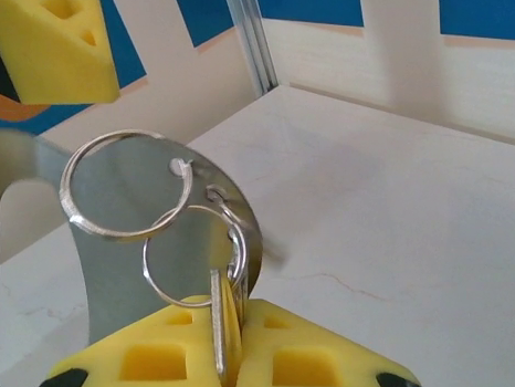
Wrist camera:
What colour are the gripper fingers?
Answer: Yellow
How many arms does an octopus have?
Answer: An octopus has eight arms.
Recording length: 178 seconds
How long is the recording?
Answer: 178 seconds
I want to know the distance between the gripper fingertips and the spot at 217,313. (Unit: centimeters) A rough figure will do. Don't use digits.
Answer: two centimetres
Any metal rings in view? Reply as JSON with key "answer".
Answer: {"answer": "yes"}
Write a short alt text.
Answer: A robot gripper holds a thin item beside metal rings and a flat grey piece above a pale surface.
